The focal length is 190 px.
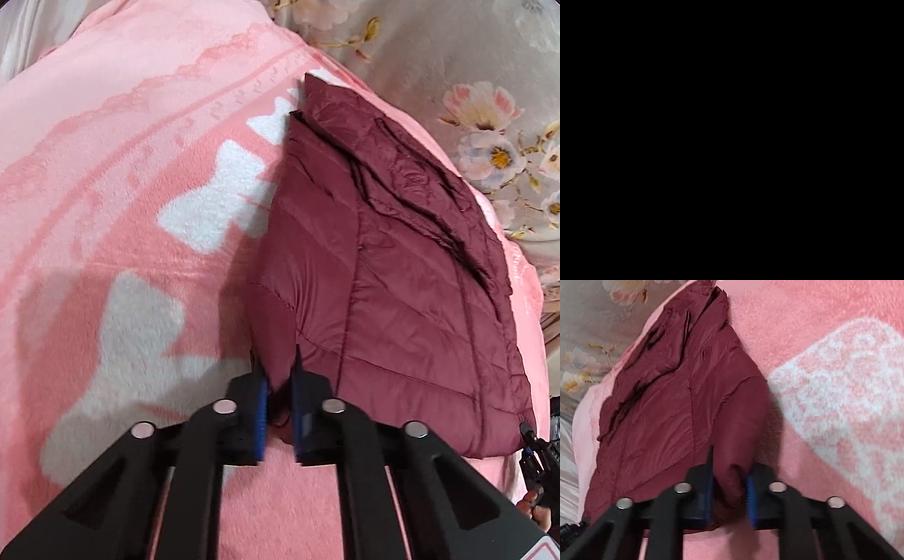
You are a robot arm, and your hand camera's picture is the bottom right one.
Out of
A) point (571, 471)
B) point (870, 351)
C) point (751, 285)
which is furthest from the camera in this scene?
point (571, 471)

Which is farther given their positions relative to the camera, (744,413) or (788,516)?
(744,413)

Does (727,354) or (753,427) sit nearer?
(753,427)

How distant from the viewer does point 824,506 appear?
70 millimetres

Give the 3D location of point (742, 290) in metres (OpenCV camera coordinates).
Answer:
(0.018, -0.203, 0.255)

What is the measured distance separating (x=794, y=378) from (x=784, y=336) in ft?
0.163

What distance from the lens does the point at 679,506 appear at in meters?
0.072

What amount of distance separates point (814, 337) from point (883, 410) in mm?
81

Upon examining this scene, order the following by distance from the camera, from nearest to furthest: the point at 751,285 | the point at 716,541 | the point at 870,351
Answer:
the point at 870,351, the point at 716,541, the point at 751,285

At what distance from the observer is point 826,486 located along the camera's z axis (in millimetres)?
93

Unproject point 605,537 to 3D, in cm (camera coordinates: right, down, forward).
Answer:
(-4.7, 4.7, 5.2)

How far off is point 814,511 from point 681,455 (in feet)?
0.429

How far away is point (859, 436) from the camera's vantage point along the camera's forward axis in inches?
3.52

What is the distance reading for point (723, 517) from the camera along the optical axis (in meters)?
0.115

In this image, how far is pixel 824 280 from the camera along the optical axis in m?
0.143

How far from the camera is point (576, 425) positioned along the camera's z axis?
67.7 centimetres

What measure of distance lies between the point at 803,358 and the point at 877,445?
3.29 inches

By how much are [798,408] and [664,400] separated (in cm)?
16.8

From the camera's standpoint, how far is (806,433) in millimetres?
115

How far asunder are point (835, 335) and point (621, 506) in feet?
0.545

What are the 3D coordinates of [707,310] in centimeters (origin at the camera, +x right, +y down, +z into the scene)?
(-3.7, -16.1, 25.3)

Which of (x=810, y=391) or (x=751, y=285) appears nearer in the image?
(x=810, y=391)

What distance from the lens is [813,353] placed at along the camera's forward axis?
0.129 meters
